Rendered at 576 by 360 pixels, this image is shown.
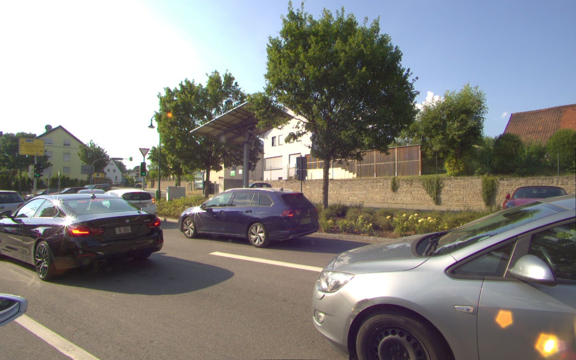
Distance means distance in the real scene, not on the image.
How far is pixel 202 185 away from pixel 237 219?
143 ft

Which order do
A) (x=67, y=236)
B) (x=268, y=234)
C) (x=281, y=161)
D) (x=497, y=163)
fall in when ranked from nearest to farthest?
(x=67, y=236)
(x=268, y=234)
(x=497, y=163)
(x=281, y=161)

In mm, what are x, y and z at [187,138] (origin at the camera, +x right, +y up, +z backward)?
(-5546, 2475, -16264)

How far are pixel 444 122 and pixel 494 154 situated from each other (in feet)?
12.4

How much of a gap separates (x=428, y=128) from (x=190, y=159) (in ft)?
52.2

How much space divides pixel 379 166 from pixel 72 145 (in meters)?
62.8

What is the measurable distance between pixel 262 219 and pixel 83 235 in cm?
374

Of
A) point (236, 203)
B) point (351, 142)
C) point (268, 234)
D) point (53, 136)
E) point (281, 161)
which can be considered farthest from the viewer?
point (53, 136)

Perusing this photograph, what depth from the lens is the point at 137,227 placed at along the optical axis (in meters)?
5.35

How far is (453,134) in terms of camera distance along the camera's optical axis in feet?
61.0

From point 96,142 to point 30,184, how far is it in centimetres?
1302

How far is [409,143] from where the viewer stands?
1017 inches

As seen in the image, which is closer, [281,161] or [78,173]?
[281,161]

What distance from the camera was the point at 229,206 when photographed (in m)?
8.17

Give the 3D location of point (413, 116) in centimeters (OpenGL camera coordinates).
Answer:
(411, 219, -966)

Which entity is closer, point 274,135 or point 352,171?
point 352,171

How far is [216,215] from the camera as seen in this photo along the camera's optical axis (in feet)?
26.8

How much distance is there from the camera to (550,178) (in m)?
16.4

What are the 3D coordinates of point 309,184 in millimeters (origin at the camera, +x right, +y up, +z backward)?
(2190, 52, -30518)

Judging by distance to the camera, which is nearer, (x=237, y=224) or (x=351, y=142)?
(x=237, y=224)

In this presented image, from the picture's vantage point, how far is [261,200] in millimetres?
7504

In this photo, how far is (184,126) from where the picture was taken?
58.3ft

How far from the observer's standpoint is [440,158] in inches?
1012
